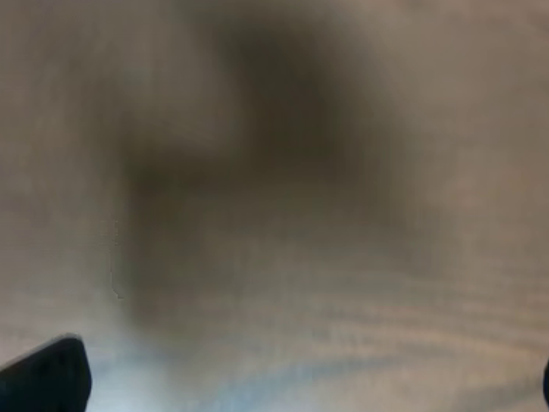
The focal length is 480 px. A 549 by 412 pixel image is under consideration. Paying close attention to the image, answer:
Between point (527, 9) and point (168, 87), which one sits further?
point (527, 9)

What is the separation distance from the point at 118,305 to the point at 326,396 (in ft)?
0.325

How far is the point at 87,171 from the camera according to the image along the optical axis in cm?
21.5

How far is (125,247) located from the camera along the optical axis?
0.212 m

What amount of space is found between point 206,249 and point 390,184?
9.4 centimetres

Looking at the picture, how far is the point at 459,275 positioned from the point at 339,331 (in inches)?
2.67

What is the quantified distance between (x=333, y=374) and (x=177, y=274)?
83 millimetres

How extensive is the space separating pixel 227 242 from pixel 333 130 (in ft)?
0.247

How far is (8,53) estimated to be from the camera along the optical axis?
0.218 meters

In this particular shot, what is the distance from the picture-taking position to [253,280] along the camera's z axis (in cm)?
21.8

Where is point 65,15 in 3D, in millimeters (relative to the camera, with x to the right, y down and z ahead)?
(-95, -87, 224)

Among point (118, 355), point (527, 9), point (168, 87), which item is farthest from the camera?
point (527, 9)

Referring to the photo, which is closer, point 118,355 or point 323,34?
point 118,355

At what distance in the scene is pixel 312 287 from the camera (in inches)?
8.71

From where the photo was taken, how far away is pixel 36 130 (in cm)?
21.5

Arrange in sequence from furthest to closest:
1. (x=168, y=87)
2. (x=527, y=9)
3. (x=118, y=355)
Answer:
(x=527, y=9), (x=168, y=87), (x=118, y=355)

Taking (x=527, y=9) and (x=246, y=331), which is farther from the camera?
(x=527, y=9)

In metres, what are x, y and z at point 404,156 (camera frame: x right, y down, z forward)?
(0.066, -0.025, 0.238)

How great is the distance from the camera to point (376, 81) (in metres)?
0.242

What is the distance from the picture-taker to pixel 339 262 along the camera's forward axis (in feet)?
0.738

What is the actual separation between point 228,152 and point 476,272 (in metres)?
0.136

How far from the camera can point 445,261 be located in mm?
233

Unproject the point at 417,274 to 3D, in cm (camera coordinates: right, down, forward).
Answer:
(7.0, 3.3, 22.9)
